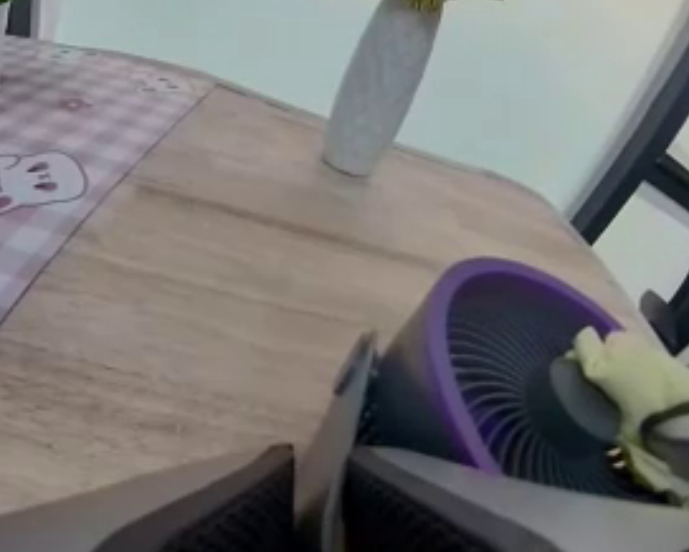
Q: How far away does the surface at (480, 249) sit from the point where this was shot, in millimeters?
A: 388 mm
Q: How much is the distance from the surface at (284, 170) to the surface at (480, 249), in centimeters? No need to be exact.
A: 21 cm
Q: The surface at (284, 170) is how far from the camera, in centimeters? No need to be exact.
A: 35 cm
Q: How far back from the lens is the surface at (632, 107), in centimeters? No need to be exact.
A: 89 cm
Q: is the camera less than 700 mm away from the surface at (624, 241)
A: no
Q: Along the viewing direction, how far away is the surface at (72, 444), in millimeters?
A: 127 mm
